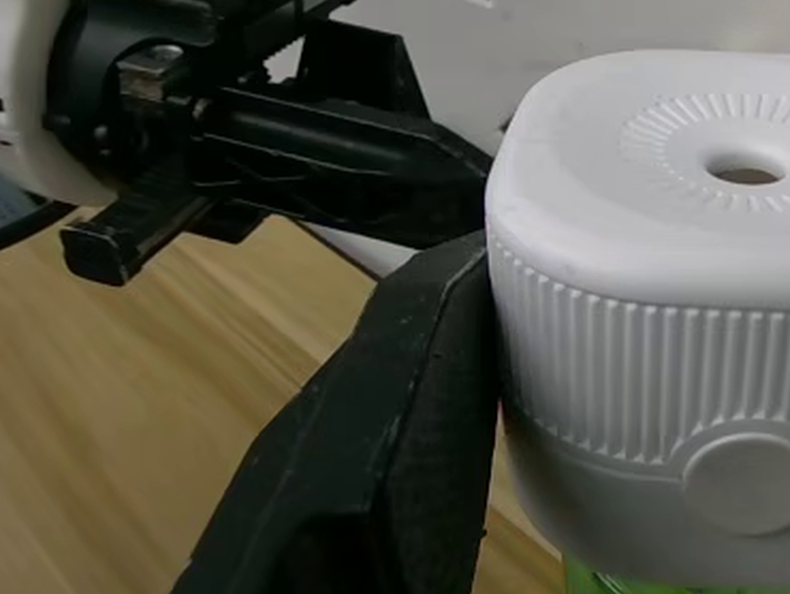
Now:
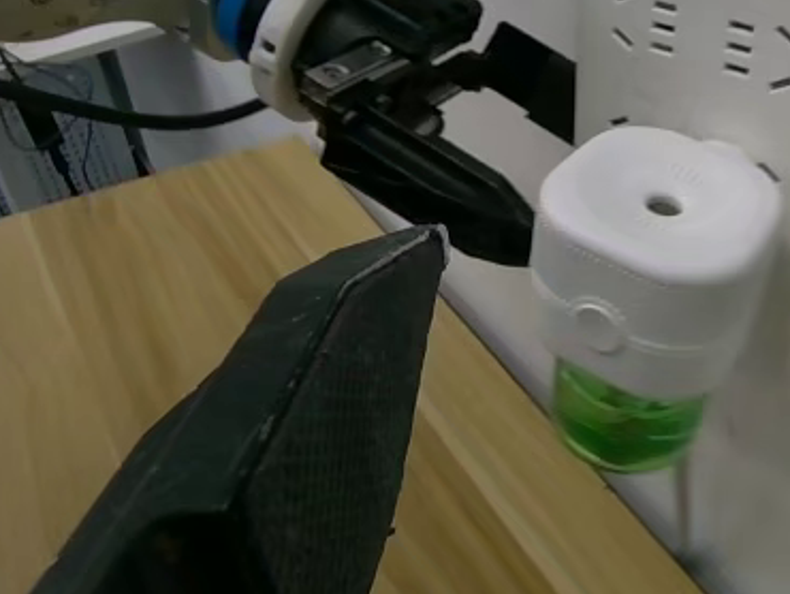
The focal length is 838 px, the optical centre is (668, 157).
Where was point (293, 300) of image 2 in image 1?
on the gripper
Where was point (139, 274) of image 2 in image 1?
[25, 349]
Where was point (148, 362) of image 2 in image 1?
[62, 449]
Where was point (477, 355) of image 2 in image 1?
hidden
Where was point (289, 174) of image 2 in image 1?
hidden
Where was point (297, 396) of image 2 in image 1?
on the gripper
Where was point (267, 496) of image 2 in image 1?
on the gripper
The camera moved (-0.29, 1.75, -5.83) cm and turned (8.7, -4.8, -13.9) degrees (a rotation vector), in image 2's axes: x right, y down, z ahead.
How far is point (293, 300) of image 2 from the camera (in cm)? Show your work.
Same point in image 1: it moves with the camera, so can't triangulate
Depth by eye: about 7.6 cm
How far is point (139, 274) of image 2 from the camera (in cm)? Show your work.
Same point in image 1: (25, 349)
Lens distortion: too large to triangulate
Depth by eye: about 53.9 cm
